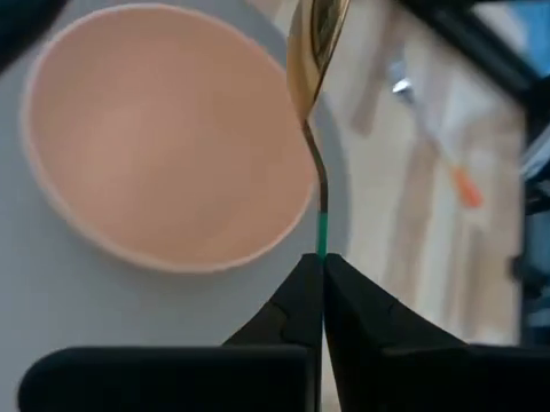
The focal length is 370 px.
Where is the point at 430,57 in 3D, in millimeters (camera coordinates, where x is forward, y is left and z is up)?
(437, -187, 178)

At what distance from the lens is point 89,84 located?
211mm

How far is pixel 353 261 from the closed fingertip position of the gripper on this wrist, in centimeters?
20.2

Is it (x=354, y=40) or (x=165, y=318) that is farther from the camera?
(x=354, y=40)

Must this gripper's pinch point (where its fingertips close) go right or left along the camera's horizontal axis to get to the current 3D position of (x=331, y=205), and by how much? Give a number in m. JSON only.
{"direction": "right", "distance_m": 0.033}

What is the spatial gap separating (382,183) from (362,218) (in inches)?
1.76

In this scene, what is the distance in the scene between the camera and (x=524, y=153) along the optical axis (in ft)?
1.54

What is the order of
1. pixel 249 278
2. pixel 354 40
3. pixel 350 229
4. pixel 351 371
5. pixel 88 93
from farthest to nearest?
pixel 354 40, pixel 350 229, pixel 249 278, pixel 88 93, pixel 351 371

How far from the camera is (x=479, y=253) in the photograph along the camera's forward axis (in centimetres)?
37.7

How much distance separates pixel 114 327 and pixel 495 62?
533mm

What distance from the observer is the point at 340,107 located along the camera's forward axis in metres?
0.35

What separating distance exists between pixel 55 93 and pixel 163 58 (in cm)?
6.4

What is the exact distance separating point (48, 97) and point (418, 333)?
0.661 feet

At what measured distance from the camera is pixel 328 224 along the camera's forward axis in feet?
0.99

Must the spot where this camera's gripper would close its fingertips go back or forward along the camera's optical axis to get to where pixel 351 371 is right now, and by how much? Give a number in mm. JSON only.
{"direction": "back", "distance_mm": 35}

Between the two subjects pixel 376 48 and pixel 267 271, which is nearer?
pixel 267 271

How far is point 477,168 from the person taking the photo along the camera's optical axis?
16.43 inches

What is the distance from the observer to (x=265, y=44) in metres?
0.33

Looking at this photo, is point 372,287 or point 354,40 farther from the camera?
point 354,40

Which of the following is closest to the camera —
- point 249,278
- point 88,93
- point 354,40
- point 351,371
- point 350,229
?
point 351,371

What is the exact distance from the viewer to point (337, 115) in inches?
13.50

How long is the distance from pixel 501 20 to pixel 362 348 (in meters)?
0.62

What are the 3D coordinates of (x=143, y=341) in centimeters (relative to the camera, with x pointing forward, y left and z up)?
(21.9, 7.7, -8.0)

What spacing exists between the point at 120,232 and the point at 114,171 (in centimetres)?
3.9

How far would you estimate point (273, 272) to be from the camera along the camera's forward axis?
268 millimetres

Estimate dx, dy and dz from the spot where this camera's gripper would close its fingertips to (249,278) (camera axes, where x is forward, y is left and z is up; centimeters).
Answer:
(15.0, 3.2, -3.1)

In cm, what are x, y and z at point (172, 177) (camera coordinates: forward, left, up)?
(24.3, 6.6, 1.8)
